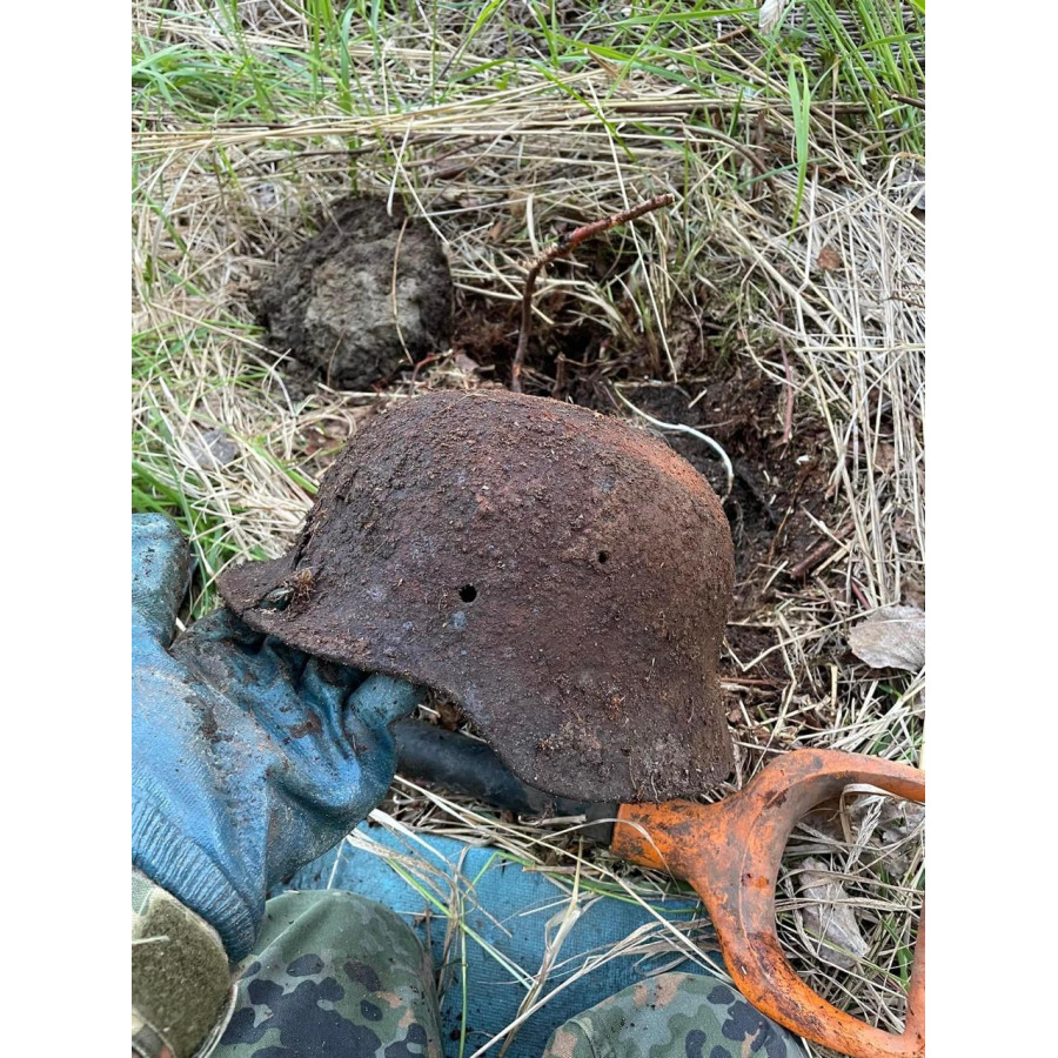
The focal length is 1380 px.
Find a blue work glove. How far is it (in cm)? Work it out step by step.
Location: (241, 748)
Edge pixels: (167, 519), (248, 949)
Size in pixels = √((248 − 167)² + (949 − 519)²) = 438 px
Real size ≈ 20.9 cm
Depth = focal length × real size ÷ size in pixels = 1380 × 20.9 ÷ 438 = 65.8 cm
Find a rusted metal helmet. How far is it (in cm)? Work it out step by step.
Location: (523, 588)
Edge pixels: (322, 486), (717, 683)
Size in pixels = √((717 − 322)² + (683 − 486)²) = 441 px
Real size ≈ 21.1 cm
Depth = focal length × real size ÷ size in pixels = 1380 × 21.1 ÷ 441 = 66.0 cm
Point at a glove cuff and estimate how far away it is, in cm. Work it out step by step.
Location: (192, 878)
Edge pixels: (132, 798), (252, 946)
Size in pixels = √((252 − 132)² + (946 − 798)²) = 191 px
Real size ≈ 8.3 cm
Depth = focal length × real size ÷ size in pixels = 1380 × 8.3 ÷ 191 = 60.0 cm
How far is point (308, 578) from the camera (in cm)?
68.5
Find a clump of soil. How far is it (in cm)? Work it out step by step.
Location: (361, 295)
Edge pixels: (276, 352), (439, 243)
Size in pixels = √((439 − 276)² + (352 − 243)²) = 196 px
Real size ≈ 13.6 cm
Depth = focal length × real size ÷ size in pixels = 1380 × 13.6 ÷ 196 = 95.8 cm
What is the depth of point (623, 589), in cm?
66.0
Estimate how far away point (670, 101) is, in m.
0.94
